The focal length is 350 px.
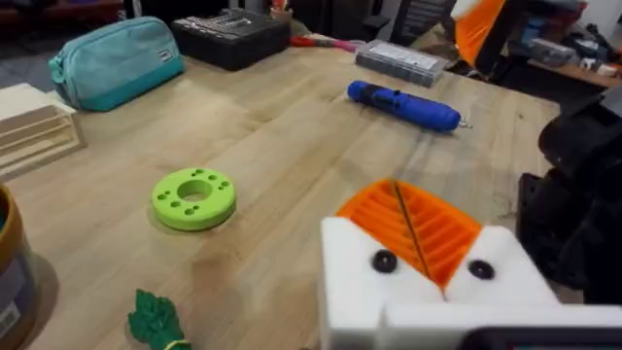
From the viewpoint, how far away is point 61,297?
0.295 m

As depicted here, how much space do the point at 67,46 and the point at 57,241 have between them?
0.313 m

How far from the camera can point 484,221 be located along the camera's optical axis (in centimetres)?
44.6

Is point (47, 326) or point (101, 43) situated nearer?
point (47, 326)

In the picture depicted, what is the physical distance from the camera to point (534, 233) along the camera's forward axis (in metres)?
0.407

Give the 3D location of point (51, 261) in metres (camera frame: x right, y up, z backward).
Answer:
(-0.233, -0.075, -0.321)

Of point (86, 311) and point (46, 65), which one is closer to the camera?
point (86, 311)

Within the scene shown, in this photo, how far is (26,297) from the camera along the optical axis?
250 mm

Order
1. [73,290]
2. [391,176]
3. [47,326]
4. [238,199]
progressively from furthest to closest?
[391,176] → [238,199] → [73,290] → [47,326]

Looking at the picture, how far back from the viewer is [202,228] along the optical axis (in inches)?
14.47

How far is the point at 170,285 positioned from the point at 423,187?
1.107ft

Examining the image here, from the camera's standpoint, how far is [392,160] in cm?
52.6

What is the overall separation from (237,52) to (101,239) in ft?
1.532

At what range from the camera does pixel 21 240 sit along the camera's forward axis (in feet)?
0.795

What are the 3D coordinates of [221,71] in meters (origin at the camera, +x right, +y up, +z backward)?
(-0.173, 0.213, -0.705)

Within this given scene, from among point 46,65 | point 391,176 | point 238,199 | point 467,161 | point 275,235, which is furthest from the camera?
point 46,65

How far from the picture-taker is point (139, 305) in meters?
0.271

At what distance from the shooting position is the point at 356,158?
518 mm

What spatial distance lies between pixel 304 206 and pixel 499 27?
26.6cm

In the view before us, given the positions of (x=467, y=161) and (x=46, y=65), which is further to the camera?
(x=46, y=65)

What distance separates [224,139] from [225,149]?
0.024m

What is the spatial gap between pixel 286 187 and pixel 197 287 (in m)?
0.170

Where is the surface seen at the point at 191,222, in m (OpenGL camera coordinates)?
(-0.117, -0.044, -0.357)
